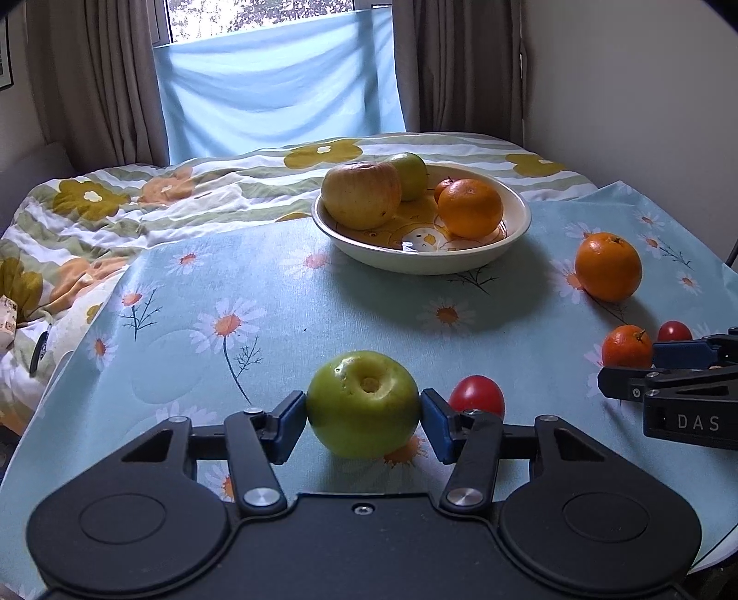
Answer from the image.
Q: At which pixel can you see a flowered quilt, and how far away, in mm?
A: (138,203), 991 millimetres
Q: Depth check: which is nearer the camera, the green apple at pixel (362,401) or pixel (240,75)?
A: The green apple at pixel (362,401).
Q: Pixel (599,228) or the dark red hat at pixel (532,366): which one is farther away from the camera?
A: I can't tell, because I don't see any dark red hat.
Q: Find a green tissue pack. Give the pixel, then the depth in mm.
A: I don't see a green tissue pack.
